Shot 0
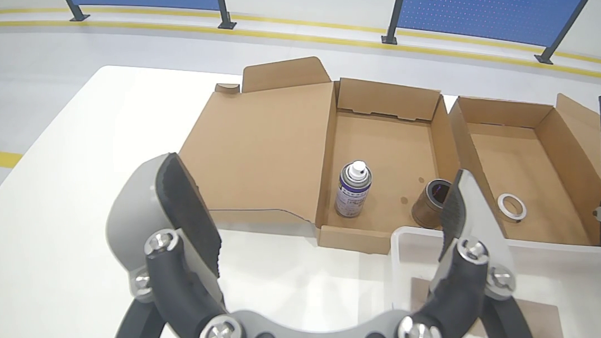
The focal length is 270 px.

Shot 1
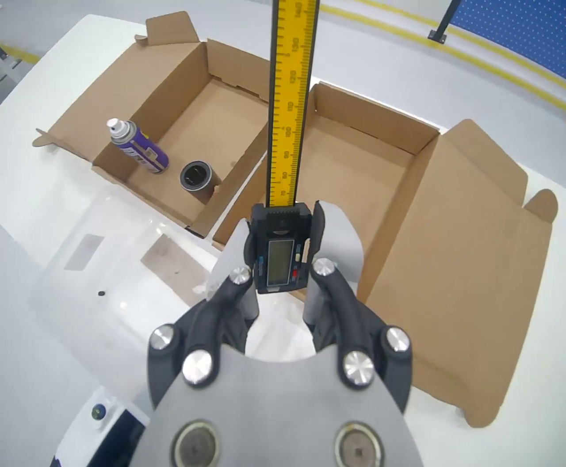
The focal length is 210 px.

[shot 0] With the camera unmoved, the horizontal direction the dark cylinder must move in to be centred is left.
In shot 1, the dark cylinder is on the left.
